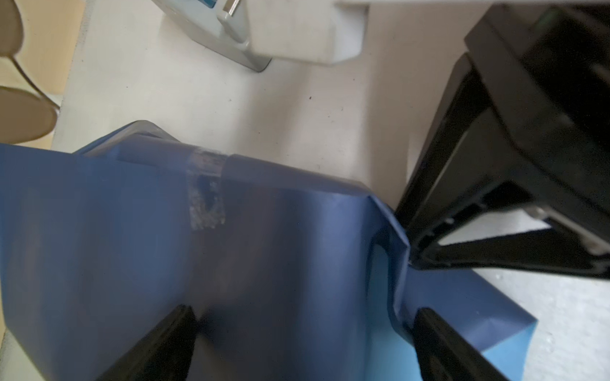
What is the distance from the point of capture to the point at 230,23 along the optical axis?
6.03 inches

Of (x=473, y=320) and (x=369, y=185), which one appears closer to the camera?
(x=473, y=320)

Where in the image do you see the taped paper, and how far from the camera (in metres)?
(109, 230), 0.116 metres

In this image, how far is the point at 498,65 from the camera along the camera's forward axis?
2.73 inches

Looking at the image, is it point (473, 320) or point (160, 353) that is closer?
point (160, 353)

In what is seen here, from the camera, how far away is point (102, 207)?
11.8 cm

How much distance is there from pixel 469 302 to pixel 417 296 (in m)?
0.02

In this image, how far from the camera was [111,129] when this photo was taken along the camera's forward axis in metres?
0.26

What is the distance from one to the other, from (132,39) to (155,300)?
280 mm

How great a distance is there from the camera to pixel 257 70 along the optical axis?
0.614 feet

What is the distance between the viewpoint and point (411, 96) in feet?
0.47

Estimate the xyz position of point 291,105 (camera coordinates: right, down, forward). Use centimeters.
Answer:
(-0.9, -5.8, 17.5)

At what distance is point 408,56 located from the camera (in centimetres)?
14.6

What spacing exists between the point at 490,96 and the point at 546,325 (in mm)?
110

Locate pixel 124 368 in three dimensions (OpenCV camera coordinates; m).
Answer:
(-0.048, 0.045, 0.067)

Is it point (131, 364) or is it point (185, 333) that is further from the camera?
point (185, 333)

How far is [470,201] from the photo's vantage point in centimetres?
7.7

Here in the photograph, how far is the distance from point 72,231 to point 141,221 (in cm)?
5.0
